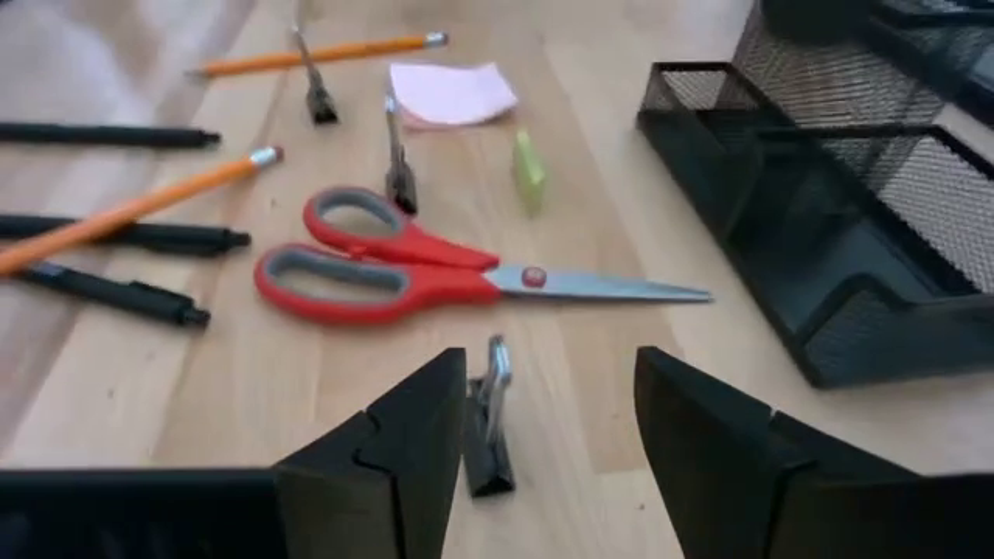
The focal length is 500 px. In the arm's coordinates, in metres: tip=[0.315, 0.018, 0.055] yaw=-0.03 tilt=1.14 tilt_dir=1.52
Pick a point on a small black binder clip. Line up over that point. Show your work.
Small black binder clip: pixel (493, 420)
Where the gripper would land: (524, 495)
Gap right in the picture: about -0.010 m
Gap up in the picture: about 0.021 m
Picture right, in the arm's axes = (cos(yaw), sin(yaw)) = (cos(-0.03), sin(-0.03)) = (1.000, -0.030)
Picture up, in the arm's axes = (-sin(yaw), cos(yaw)) = (0.030, 1.000)
Move = gap right * picture right + gap up * picture up = -0.010 * (1.000, -0.030) + 0.021 * (0.030, 1.000) = (-0.009, 0.021) m
Goal = tip + move = (0.315, 0.018) + (-0.009, 0.021) = (0.306, 0.039) m
Length of the move = sqrt((-0.009)^2 + 0.021^2) = 0.023 m
Lined up before moving (within 0.02 m)? 0.023 >= 0.02, so no
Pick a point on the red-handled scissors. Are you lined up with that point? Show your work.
Red-handled scissors: pixel (420, 272)
Where the gripper would land: (524, 495)
Gap right in the picture: about -0.041 m
Gap up in the picture: about 0.087 m
Picture right, in the arm's axes = (cos(yaw), sin(yaw)) = (cos(-0.03), sin(-0.03)) = (1.000, -0.030)
Picture up, in the arm's axes = (-sin(yaw), cos(yaw)) = (0.030, 1.000)
Move = gap right * picture right + gap up * picture up = -0.041 * (1.000, -0.030) + 0.087 * (0.030, 1.000) = (-0.038, 0.088) m
Goal = tip + move = (0.315, 0.018) + (-0.038, 0.088) = (0.277, 0.106) m
Length of the move = sqrt((-0.038)^2 + 0.088^2) = 0.096 m
Lined up (within 0.02 m)? 0.096 >= 0.02, so no
